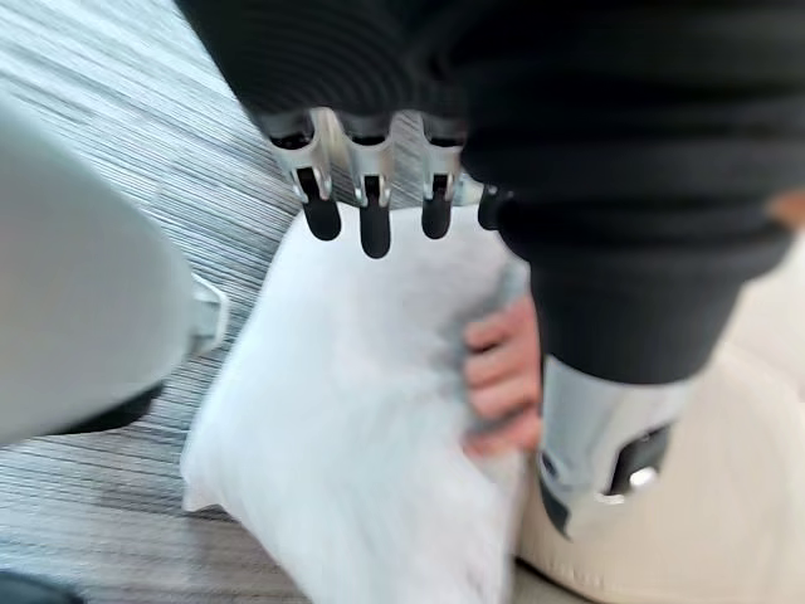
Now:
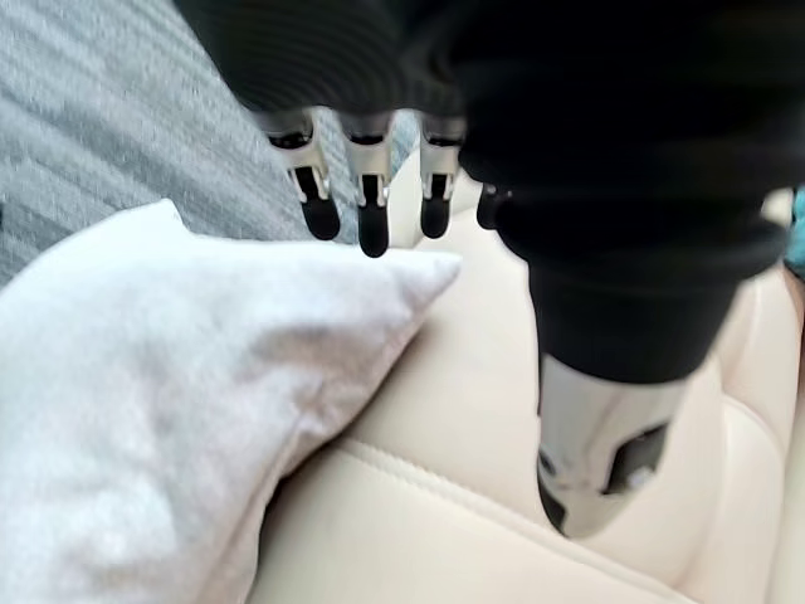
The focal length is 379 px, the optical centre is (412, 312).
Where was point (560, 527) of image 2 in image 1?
on the gripper
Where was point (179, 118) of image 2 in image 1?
hidden
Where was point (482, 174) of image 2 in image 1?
on the gripper
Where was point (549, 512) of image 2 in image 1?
on the gripper
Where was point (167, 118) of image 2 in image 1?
hidden
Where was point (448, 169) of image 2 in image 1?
on the gripper
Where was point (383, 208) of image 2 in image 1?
on the gripper
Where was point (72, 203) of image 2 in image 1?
[260, 221]
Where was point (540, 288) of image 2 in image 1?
on the gripper
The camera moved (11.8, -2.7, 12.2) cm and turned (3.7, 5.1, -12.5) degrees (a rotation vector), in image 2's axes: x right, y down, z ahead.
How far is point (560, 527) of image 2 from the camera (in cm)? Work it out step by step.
In image 1: it moves with the camera, so can't triangulate
Depth by eye ~ 9.6 cm
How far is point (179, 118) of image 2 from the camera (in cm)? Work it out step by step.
In image 1: hidden, so can't triangulate
Depth by eye ~ 44.7 cm
